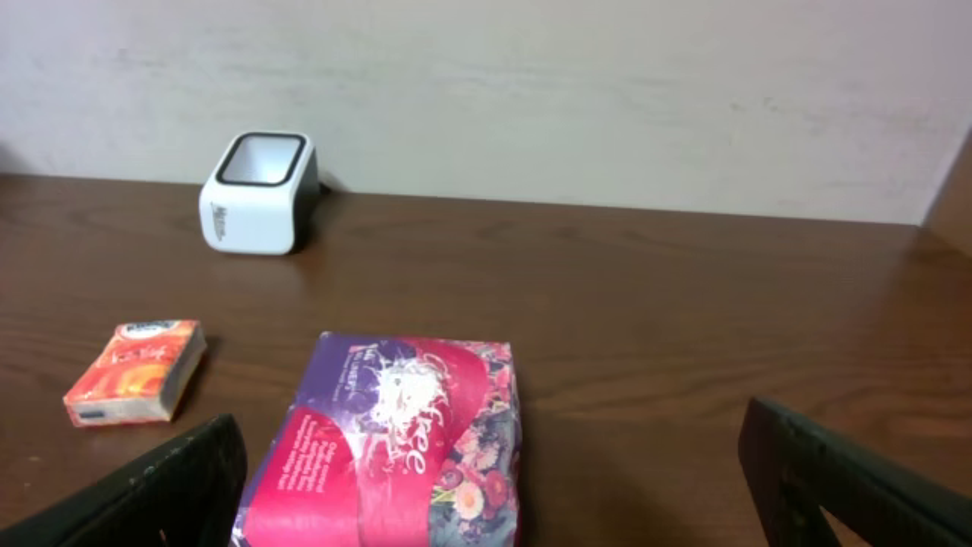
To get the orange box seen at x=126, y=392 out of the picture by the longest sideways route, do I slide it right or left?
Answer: Right
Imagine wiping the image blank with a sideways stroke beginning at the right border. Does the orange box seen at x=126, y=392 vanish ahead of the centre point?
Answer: No
